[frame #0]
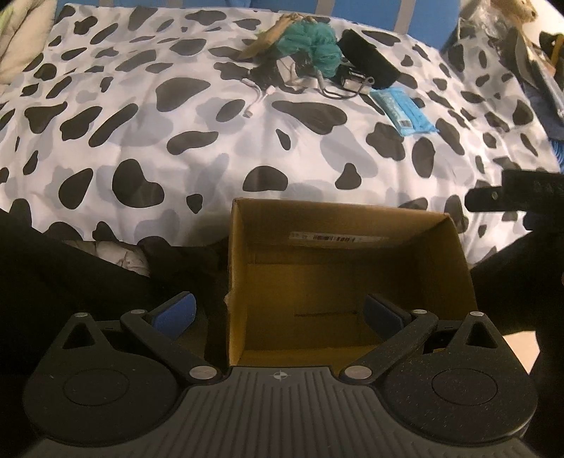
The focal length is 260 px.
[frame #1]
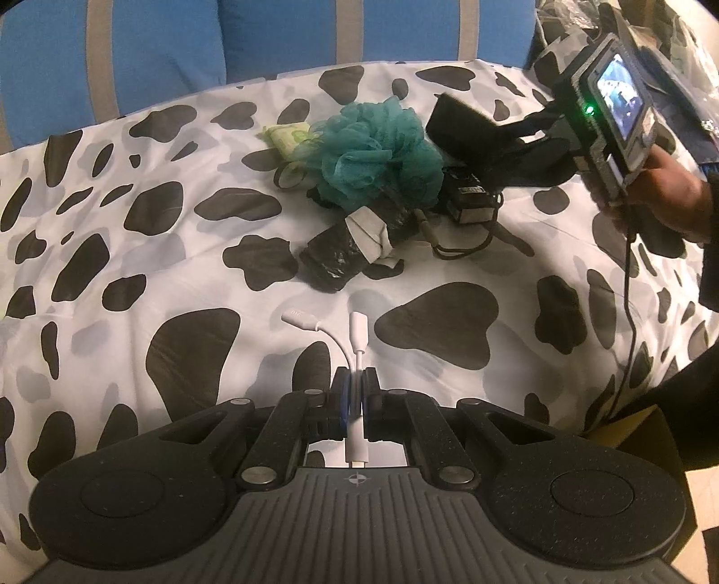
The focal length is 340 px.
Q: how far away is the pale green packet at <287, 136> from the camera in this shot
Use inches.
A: The pale green packet at <287, 136> lies at roughly 14.1 inches from the camera.
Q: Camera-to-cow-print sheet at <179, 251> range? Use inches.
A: Along the camera's viewing axis, the cow-print sheet at <179, 251> is 10.5 inches out.
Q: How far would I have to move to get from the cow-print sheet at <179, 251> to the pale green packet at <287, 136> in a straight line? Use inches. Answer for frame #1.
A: Going straight from the cow-print sheet at <179, 251> to the pale green packet at <287, 136> covers 7.5 inches.
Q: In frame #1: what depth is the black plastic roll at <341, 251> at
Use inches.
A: The camera sees the black plastic roll at <341, 251> at a depth of 10.0 inches.
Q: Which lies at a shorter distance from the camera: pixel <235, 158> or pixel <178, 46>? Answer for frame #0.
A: Checking pixel <235, 158> against pixel <178, 46>, the one with less depth is pixel <235, 158>.
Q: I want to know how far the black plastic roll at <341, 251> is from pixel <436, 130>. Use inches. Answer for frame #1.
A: The distance separating the black plastic roll at <341, 251> and pixel <436, 130> is roughly 6.3 inches.
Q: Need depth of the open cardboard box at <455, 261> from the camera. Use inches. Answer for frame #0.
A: Looking through the camera, the open cardboard box at <455, 261> is about 10.3 inches away.
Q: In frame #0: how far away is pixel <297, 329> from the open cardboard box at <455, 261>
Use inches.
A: A string stretched from the open cardboard box at <455, 261> to pixel <297, 329> would measure 8.8 inches.
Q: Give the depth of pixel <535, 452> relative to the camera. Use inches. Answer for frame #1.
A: Looking through the camera, pixel <535, 452> is about 2.4 inches away.
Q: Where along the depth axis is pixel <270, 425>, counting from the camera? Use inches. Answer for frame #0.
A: Pixel <270, 425> sits 1.7 inches from the camera.
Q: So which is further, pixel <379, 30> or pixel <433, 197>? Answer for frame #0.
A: Of pixel <379, 30> and pixel <433, 197>, the more remote from the camera is pixel <379, 30>.
